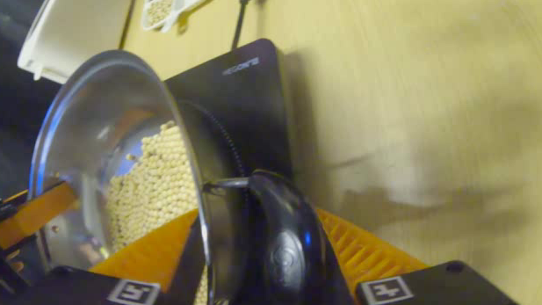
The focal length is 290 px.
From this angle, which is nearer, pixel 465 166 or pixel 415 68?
pixel 465 166

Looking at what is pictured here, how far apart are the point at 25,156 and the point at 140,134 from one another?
55.7cm

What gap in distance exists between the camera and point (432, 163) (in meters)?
0.176

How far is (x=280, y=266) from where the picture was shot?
0.104 meters

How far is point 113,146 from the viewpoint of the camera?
0.248m

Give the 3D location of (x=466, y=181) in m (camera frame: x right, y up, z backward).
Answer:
(0.134, -0.031, -0.161)

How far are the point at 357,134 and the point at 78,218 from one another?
28.9cm

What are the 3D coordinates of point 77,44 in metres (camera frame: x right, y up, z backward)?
(-0.307, 0.177, -0.336)

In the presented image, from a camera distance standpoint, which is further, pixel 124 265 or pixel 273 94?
pixel 273 94

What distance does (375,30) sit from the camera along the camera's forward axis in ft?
0.669

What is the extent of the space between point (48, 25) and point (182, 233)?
41.5 centimetres

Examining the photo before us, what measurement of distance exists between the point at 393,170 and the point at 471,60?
0.365 ft

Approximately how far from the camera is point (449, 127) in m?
0.171

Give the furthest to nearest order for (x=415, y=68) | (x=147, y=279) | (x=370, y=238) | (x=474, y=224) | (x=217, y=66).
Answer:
1. (x=217, y=66)
2. (x=415, y=68)
3. (x=474, y=224)
4. (x=370, y=238)
5. (x=147, y=279)

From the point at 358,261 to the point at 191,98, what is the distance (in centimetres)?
18.9

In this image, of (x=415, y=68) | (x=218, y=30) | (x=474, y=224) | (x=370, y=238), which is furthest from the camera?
(x=218, y=30)

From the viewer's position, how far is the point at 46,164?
23.7 cm

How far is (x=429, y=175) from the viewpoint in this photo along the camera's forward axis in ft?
0.577

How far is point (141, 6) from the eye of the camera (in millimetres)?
399

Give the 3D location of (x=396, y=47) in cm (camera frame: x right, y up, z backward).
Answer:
(10.2, 8.9, -19.4)

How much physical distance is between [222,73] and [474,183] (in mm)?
212

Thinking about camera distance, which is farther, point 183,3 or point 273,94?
point 183,3

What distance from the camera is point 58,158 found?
0.242 meters
